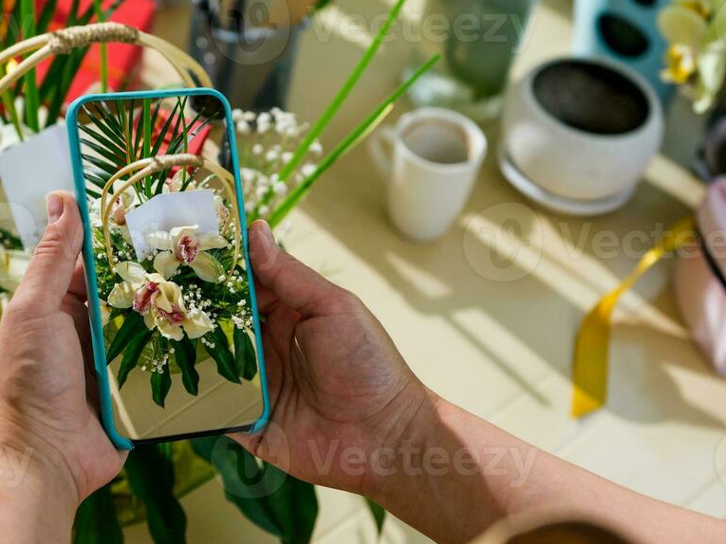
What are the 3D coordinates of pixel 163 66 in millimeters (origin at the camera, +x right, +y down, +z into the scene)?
(-192, -198, 1001)

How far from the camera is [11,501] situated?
536 millimetres

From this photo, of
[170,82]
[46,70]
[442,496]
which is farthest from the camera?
[170,82]

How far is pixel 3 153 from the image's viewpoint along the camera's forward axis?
2.04 feet

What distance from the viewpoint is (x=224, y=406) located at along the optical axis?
0.62 m

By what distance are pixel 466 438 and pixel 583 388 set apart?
26 cm

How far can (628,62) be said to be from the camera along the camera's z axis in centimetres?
109

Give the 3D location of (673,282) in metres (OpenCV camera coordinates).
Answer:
(0.29, 0.01, 0.99)

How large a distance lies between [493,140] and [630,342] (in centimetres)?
26

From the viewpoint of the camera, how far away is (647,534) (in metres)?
0.60

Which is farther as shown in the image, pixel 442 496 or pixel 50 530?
pixel 442 496

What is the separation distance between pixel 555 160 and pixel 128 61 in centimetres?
40

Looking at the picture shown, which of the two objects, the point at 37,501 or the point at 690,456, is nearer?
the point at 37,501

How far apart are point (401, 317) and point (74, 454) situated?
0.38 metres

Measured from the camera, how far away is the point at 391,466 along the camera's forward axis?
668mm

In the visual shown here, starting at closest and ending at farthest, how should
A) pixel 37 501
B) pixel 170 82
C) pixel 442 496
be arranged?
pixel 37 501
pixel 442 496
pixel 170 82

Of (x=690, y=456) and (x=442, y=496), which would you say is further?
(x=690, y=456)

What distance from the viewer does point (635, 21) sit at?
1.07 m

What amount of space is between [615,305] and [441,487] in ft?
1.25

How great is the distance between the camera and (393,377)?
677mm

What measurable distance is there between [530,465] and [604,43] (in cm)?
60

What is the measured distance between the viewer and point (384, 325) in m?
0.90

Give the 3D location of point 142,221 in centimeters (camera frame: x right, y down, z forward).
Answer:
(-13, -3, 60)
